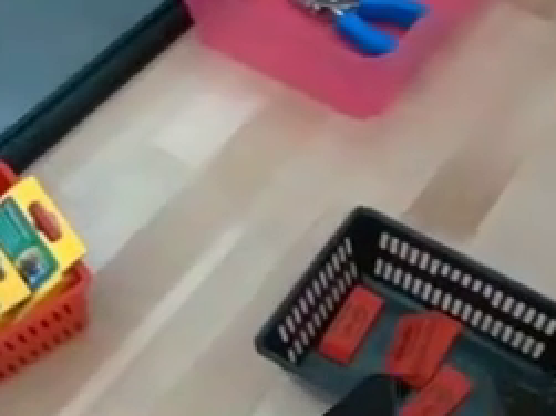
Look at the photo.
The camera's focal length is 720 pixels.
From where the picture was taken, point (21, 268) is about 424 millimeters away.
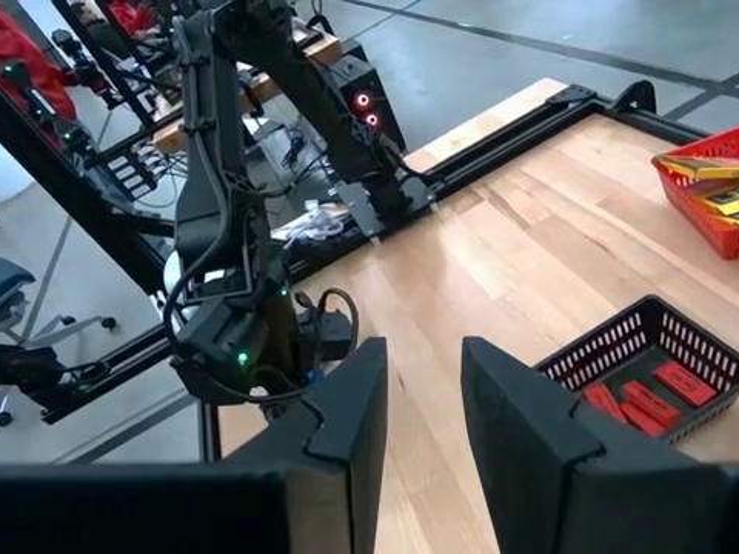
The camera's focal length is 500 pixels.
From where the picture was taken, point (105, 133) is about 2033 millimeters away.
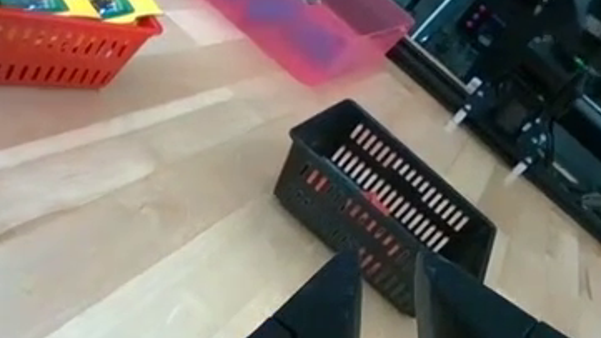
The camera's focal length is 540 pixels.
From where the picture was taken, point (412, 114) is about 656 millimeters away.
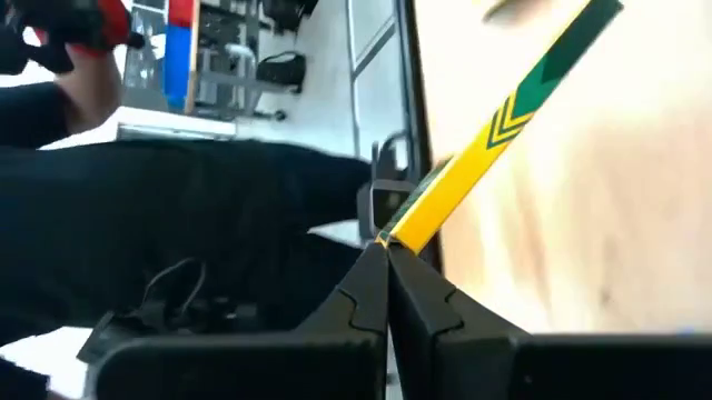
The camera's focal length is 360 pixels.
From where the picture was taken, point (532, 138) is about 224 millimeters away.
